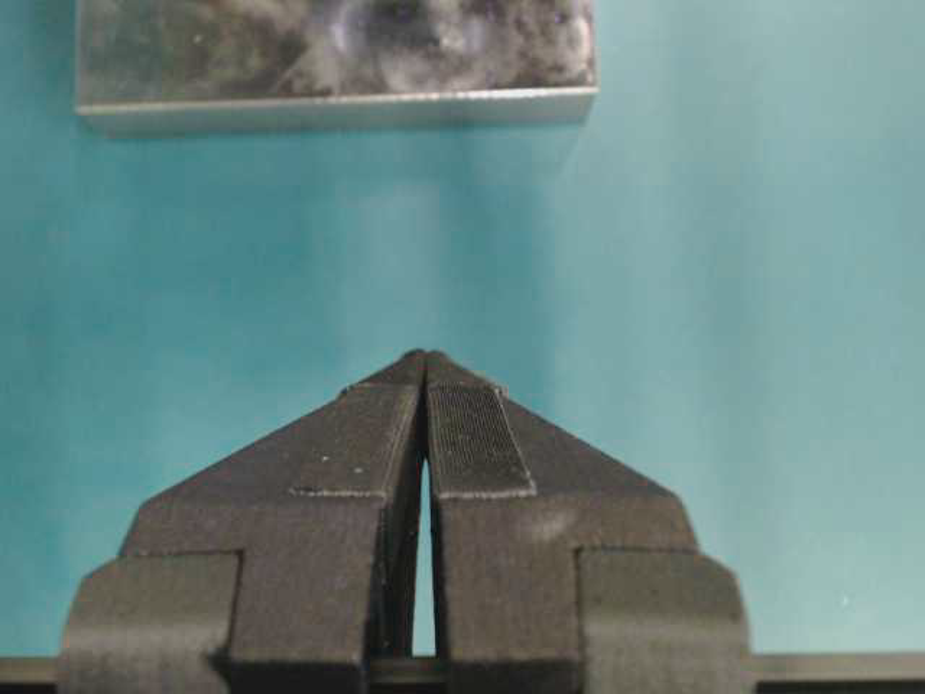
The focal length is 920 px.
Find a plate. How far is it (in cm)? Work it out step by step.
Location: (334, 60)
Edge pixels: (75, 66), (597, 66)
Span in pixels = 597 − 75 = 522 px
Physical span ≈ 14.8 cm
Depth = focal length × physical span ÷ span in pixels = 920 × 14.8 ÷ 522 = 26.1 cm
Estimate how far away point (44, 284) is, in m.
0.28
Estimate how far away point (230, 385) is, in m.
0.27
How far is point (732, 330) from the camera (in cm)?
27.0
